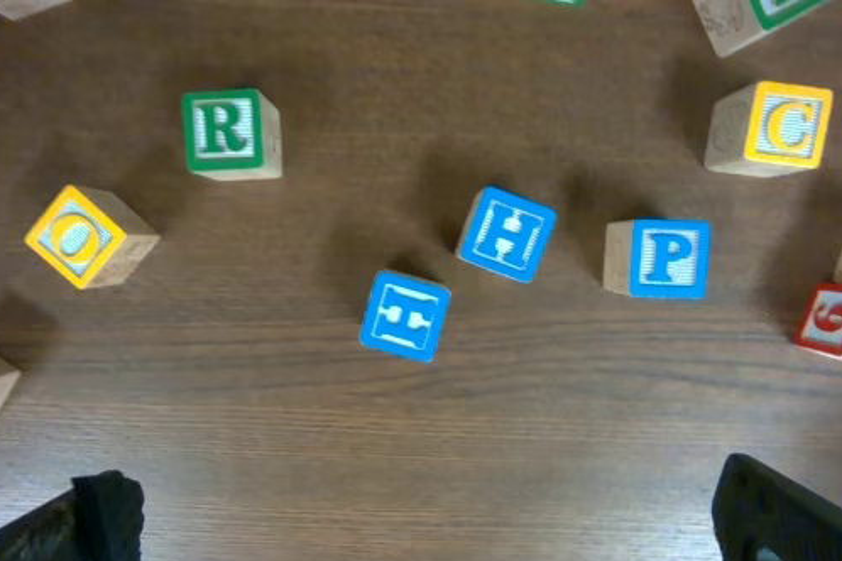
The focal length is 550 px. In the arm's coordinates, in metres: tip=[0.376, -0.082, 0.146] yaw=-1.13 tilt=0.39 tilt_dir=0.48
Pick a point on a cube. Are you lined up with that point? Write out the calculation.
Cube: at (93, 239)
Where the gripper would land: (413, 356)
Offset right in the picture ≈ -0.126 m
Offset up in the picture ≈ 0.049 m
Picture right, in the arm's axes = (cos(yaw), sin(yaw)) = (cos(-1.13), sin(-1.13)) = (0.427, -0.904)
Picture up, in the arm's axes = (-sin(yaw), cos(yaw)) = (0.904, 0.427)
Move = offset right · picture right + offset up · picture up = -0.126 · (0.427, -0.904) + 0.049 · (0.904, 0.427) = (-0.010, 0.135) m
Goal = tip + move = (0.376, -0.082) + (-0.010, 0.135) = (0.366, 0.053) m
Distance to move = √((-0.010)² + 0.135²) = 0.135 m
Lined up (within 0.02 m)? 0.135 ≥ 0.02, so no
